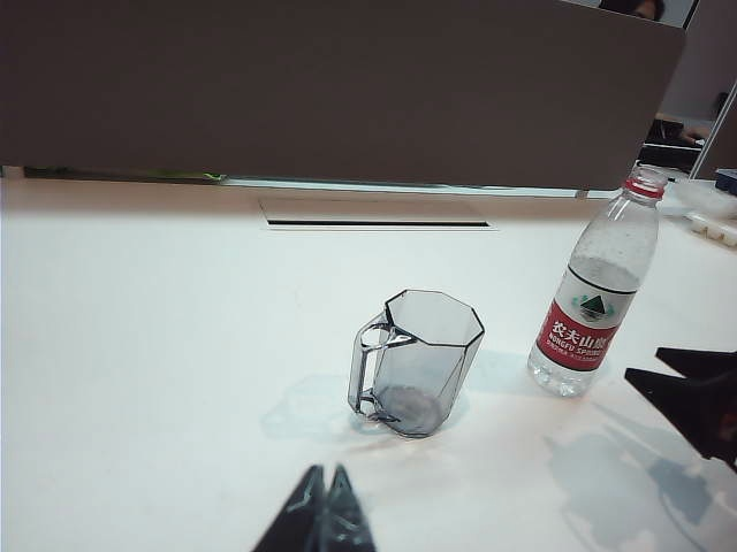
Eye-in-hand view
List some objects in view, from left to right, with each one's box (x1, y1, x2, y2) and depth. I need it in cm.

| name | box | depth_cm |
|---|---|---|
| clear glass mug | [348, 290, 485, 437] | 39.1 |
| plastic water bottle | [527, 168, 667, 397] | 45.8 |

